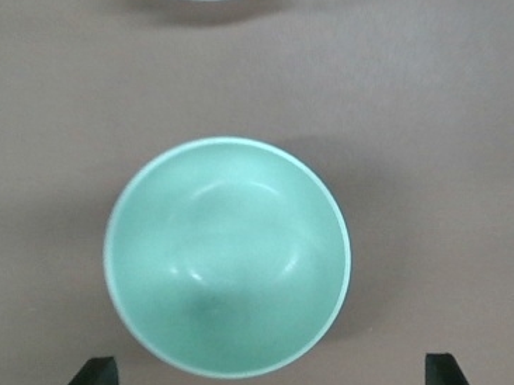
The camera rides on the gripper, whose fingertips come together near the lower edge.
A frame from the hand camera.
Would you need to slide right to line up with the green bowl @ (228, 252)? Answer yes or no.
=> No
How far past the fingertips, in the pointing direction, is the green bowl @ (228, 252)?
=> 18.0cm
